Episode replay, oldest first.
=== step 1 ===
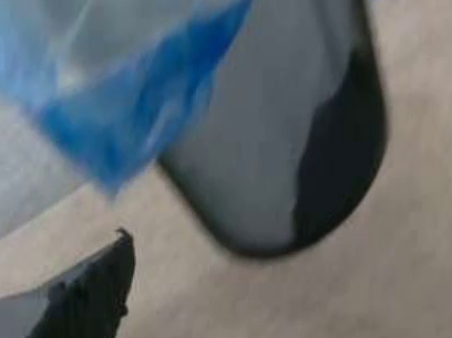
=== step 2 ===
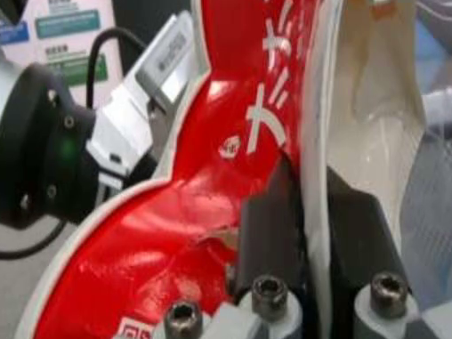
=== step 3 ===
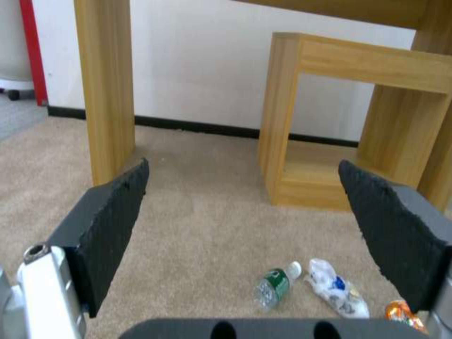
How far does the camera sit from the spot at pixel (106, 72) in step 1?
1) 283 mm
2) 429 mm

1

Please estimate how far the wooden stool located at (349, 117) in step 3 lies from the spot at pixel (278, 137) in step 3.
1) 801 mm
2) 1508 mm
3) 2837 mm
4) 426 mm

1

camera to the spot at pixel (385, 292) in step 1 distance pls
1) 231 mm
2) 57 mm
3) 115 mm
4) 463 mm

4

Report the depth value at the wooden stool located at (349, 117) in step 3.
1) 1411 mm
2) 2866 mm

1

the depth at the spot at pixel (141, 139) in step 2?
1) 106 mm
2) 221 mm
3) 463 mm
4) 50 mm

2

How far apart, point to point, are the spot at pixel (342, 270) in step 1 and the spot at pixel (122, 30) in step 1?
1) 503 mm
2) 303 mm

2

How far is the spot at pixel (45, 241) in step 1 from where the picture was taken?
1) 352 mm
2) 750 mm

2

